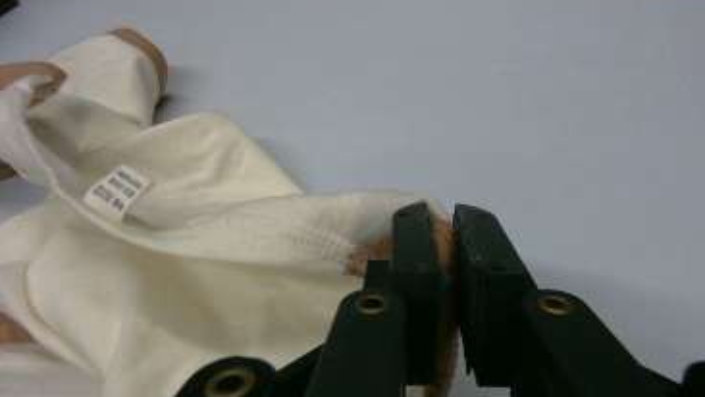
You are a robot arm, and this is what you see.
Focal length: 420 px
Q: What is the real-world size of the small white label at its longest? In mm, please. Return JSON.
A: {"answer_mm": 24}
Q: Ignore everything else; how wide is the small white label? In mm, please. Return JSON.
A: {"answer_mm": 16}
Q: distance the small white label near [118, 187] and the cream garment near [199, 272]
In mm, please. Return JSON.
A: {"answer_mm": 59}
